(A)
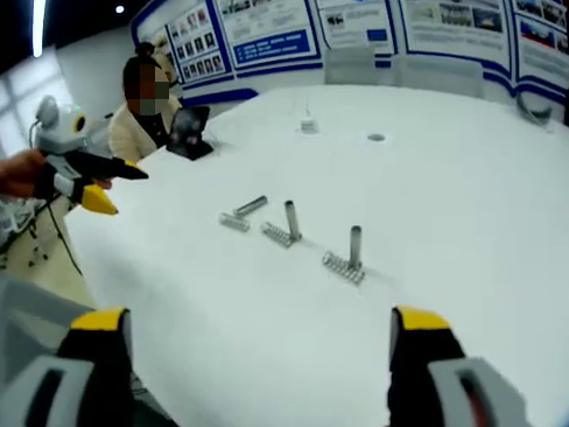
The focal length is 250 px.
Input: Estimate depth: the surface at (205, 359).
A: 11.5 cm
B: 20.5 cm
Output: B: 20.5 cm
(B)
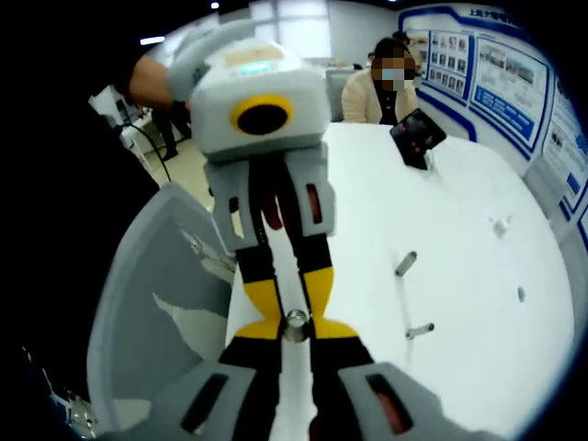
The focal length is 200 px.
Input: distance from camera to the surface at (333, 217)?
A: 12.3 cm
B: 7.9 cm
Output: A: 12.3 cm
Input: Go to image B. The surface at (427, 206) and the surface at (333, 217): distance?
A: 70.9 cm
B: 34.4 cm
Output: B: 34.4 cm
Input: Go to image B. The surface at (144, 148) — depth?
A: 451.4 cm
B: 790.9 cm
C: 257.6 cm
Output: C: 257.6 cm
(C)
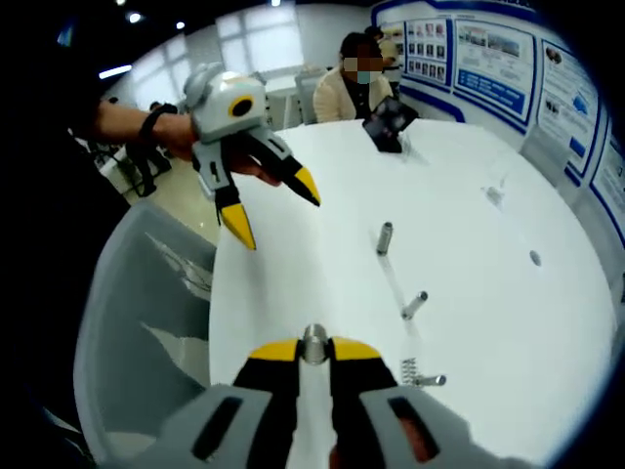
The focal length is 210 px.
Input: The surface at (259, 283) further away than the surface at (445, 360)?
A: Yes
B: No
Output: A: Yes
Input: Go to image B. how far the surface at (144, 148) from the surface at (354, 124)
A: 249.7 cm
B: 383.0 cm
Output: B: 383.0 cm
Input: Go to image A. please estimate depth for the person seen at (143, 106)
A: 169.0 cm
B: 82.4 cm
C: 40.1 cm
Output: B: 82.4 cm
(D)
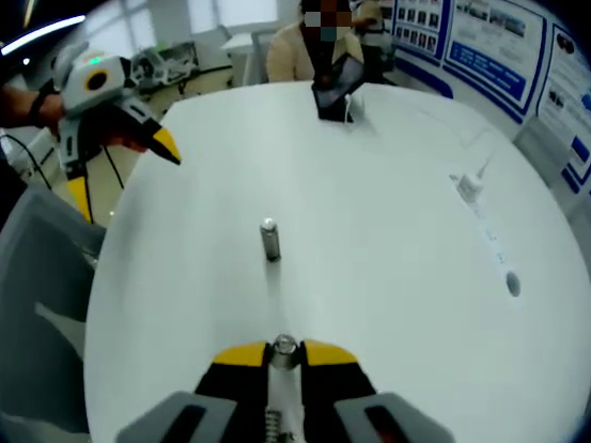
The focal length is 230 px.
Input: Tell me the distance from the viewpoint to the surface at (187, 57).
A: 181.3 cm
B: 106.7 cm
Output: A: 181.3 cm
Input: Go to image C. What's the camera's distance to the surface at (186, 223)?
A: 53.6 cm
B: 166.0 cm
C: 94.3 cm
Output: B: 166.0 cm
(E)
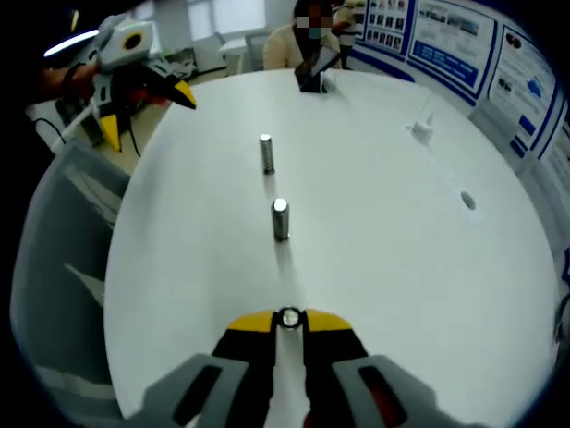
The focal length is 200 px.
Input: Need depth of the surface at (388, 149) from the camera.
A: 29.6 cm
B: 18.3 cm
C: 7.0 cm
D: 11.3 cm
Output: A: 29.6 cm
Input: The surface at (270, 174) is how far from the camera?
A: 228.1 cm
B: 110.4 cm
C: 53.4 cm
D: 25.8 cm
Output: D: 25.8 cm
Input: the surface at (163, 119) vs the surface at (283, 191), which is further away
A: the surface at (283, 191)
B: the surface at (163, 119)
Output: B: the surface at (163, 119)
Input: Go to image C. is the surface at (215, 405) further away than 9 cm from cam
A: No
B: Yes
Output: A: No
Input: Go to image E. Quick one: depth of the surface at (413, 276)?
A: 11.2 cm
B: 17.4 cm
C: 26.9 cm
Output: B: 17.4 cm
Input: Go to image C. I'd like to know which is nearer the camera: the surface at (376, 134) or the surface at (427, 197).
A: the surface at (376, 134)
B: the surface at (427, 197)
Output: B: the surface at (427, 197)
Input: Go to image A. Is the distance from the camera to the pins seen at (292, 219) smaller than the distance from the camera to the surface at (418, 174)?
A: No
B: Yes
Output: B: Yes
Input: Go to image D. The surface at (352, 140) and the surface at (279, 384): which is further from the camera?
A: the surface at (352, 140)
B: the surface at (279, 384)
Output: A: the surface at (352, 140)
